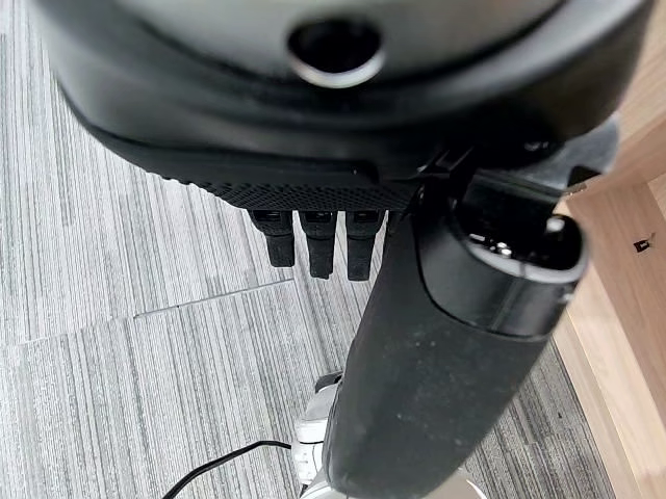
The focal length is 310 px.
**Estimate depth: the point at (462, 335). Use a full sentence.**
From the viewpoint of this photo, the point at (462, 335) is 5.7 centimetres away.

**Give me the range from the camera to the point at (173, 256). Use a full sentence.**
The range from the camera to the point at (173, 256) is 66.6 centimetres.

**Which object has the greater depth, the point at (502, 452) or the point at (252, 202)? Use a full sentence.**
Between the point at (502, 452) and the point at (252, 202), the one lying at greater depth is the point at (502, 452).

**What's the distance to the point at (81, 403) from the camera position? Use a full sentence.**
The distance from the camera to the point at (81, 403) is 58.2 centimetres.

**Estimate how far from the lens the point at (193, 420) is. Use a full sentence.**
The point at (193, 420) has a depth from the camera of 58.7 centimetres.

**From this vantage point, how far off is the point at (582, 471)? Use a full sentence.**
The scene depth at the point at (582, 471) is 63.0 centimetres.

